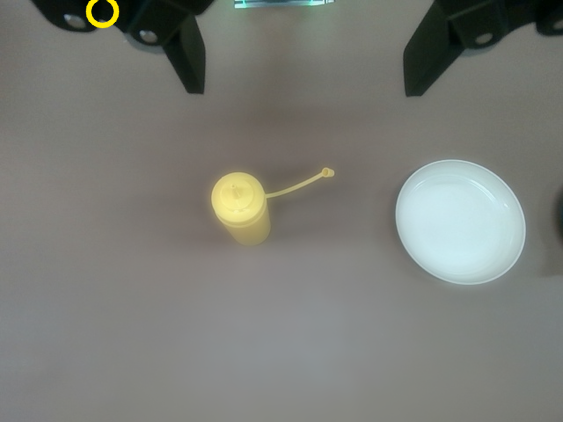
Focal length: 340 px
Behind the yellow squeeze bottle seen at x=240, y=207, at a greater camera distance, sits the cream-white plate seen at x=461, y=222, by 0.159 metres.
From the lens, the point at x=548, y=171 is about 0.566 metres away.
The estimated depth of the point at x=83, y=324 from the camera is 0.516 metres.
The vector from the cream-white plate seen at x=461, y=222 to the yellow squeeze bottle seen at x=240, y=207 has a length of 0.371 metres.
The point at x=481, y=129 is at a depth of 0.589 metres.
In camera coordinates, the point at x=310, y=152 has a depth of 0.582 metres.
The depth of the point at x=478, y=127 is 0.589 metres.
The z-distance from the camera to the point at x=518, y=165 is 0.570 metres.
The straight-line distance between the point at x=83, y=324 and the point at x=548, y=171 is 0.791 metres.
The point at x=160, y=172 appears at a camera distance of 0.579 metres.
